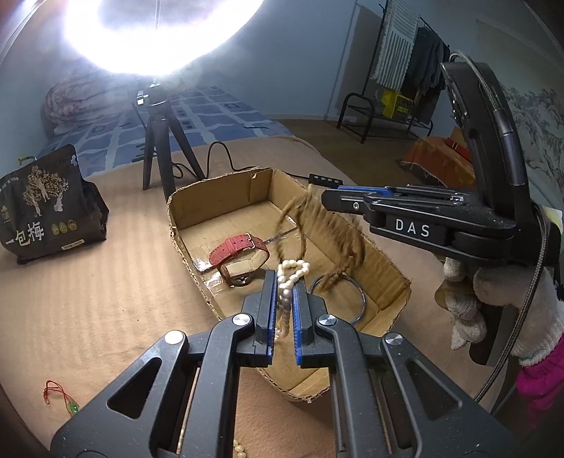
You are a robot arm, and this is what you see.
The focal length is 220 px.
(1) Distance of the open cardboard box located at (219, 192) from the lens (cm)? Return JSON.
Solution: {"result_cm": 28.8}
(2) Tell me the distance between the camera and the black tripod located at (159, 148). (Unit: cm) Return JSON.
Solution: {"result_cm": 24.1}
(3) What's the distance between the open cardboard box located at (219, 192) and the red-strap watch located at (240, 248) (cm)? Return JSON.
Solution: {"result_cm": 11.7}
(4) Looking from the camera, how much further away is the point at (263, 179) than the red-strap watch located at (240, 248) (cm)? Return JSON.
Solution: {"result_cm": 11.9}
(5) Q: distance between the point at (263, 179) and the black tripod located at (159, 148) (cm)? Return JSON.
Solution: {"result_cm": 15.9}
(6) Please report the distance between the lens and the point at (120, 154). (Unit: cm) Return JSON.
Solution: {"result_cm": 43.2}
